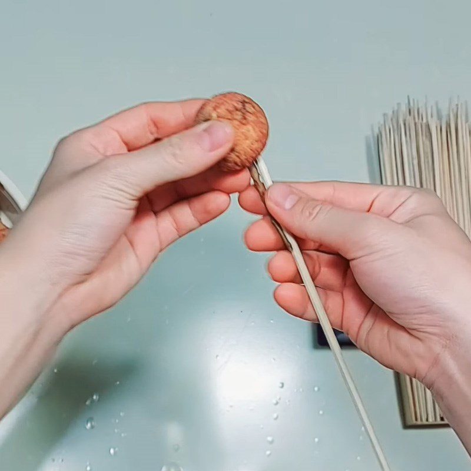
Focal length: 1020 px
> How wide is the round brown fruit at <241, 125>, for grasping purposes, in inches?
1.4 in.
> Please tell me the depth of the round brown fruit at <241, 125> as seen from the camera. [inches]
19.4 in.
